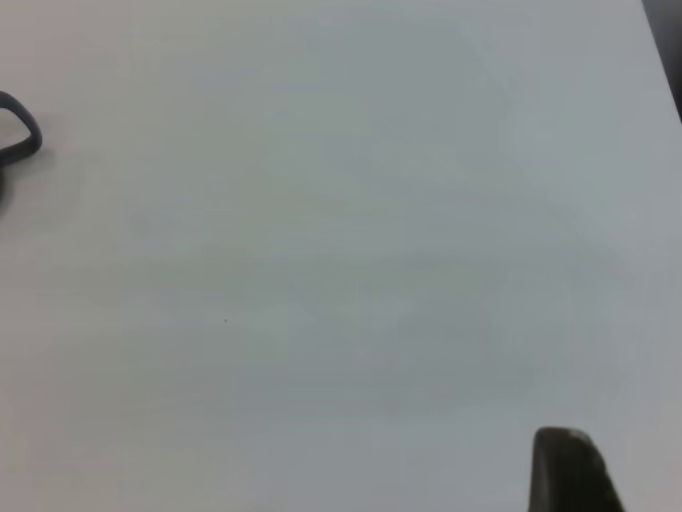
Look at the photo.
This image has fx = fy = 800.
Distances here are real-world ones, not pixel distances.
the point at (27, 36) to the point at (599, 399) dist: 52.7 centimeters
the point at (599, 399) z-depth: 48.7 centimeters
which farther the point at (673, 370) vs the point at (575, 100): the point at (575, 100)
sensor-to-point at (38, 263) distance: 55.8 centimeters
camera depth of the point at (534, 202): 56.6 centimeters
